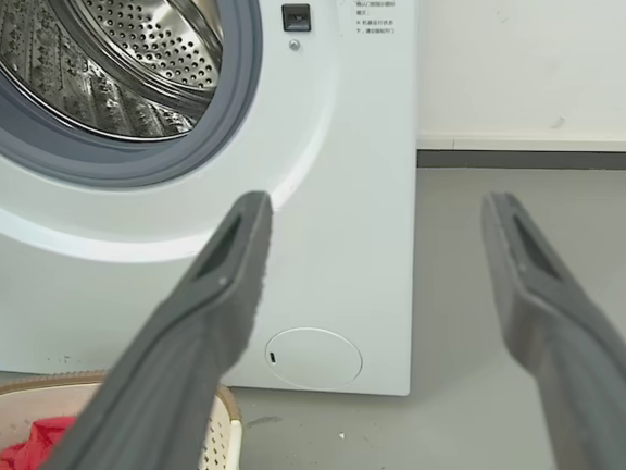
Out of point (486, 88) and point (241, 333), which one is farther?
point (486, 88)

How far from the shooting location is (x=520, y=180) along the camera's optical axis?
1.07 meters

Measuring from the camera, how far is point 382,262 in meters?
0.55

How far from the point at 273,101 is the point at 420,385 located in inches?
17.21

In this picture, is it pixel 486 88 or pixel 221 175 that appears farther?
pixel 486 88

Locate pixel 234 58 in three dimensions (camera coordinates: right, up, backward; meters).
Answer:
(-0.068, 0.150, -0.453)

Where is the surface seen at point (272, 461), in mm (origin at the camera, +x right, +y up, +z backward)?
(-48, -264, -667)

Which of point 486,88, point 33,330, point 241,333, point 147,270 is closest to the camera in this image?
point 241,333

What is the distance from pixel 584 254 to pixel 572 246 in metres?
0.03

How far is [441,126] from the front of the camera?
3.559 ft

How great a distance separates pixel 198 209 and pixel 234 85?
14.8 cm

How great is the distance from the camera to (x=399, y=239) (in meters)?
0.52

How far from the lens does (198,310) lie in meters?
0.09

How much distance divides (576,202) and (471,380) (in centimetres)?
47.8

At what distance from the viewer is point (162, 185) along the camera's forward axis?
555 mm

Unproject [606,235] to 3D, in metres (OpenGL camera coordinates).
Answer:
(0.519, -0.003, -0.917)

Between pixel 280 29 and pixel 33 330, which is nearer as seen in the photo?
pixel 280 29

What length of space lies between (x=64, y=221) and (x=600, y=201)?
911 millimetres

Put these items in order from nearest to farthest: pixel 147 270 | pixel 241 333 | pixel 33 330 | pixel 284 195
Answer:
pixel 241 333 → pixel 284 195 → pixel 147 270 → pixel 33 330

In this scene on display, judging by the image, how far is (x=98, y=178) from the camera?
560mm

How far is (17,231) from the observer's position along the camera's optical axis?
0.61 m

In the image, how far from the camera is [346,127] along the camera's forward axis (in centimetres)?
45.7

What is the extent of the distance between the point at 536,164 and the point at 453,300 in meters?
0.44
